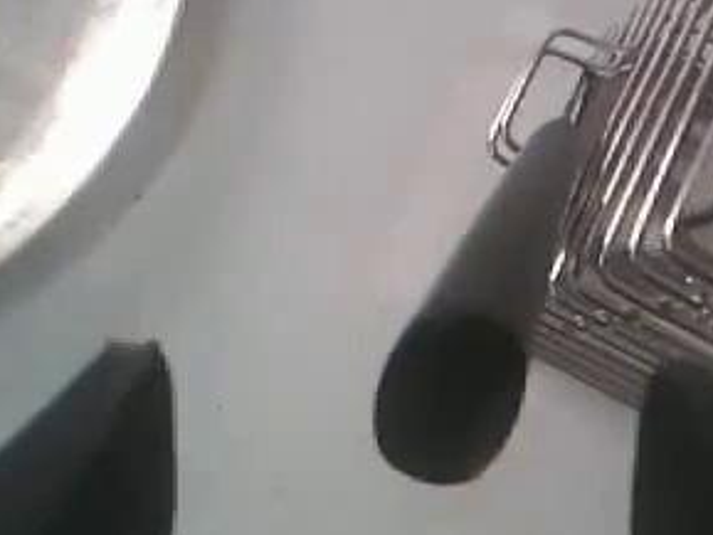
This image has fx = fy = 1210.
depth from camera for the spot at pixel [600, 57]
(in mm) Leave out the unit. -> 379
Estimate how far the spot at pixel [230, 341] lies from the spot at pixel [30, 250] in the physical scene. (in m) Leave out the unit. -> 0.062
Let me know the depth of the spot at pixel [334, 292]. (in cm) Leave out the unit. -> 36.1
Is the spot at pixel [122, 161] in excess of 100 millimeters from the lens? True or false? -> True.
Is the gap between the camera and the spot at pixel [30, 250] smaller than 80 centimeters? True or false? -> True.
